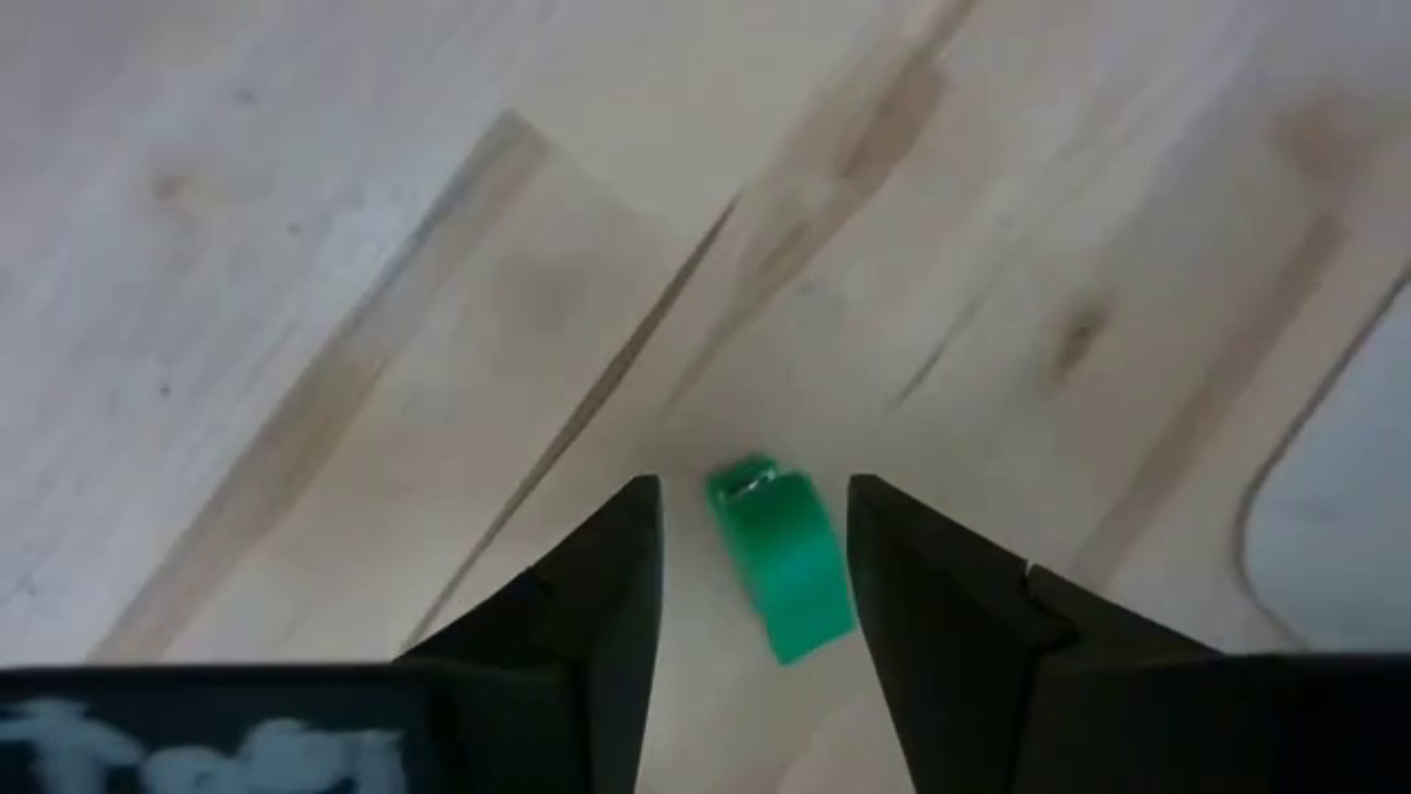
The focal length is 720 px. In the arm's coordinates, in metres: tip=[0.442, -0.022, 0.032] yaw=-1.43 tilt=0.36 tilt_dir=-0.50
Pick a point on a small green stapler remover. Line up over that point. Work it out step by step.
Small green stapler remover: at (777, 561)
Where the gripper would land: (716, 478)
Gap right in the picture ~ 0.008 m
Gap up in the picture ~ -0.012 m
Picture right, in the arm's axes = (cos(yaw), sin(yaw)) = (cos(-1.43), sin(-1.43)) = (0.140, -0.990)
Picture up, in the arm's axes = (-sin(yaw), cos(yaw)) = (0.990, 0.140)
Move = gap right * picture right + gap up * picture up = 0.008 * (0.140, -0.990) + (-0.012) * (0.990, 0.140) = (-0.011, -0.010) m
Goal = tip + move = (0.442, -0.022) + (-0.011, -0.010) = (0.431, -0.032) m
Distance to move = sqrt((-0.011)**2 + (-0.010)**2) = 0.015 m
Lined up before moving (within 0.02 m)? 0.015 < 0.02, so yes
